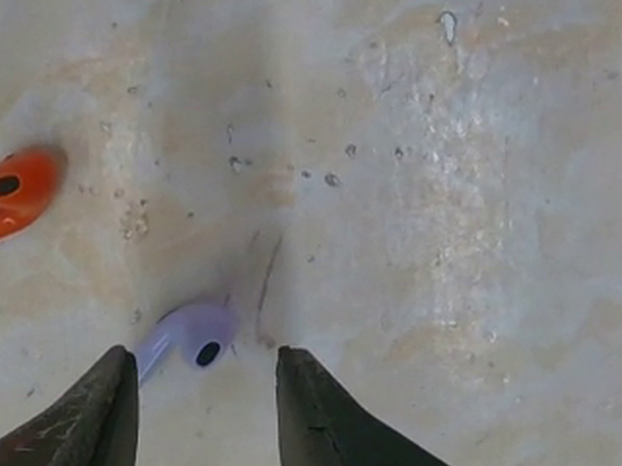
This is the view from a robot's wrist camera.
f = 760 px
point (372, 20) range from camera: 15.9 cm
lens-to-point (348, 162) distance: 16.7 cm
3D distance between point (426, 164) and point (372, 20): 3.2 cm
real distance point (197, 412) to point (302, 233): 5.1 cm
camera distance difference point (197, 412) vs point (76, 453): 9.3 cm
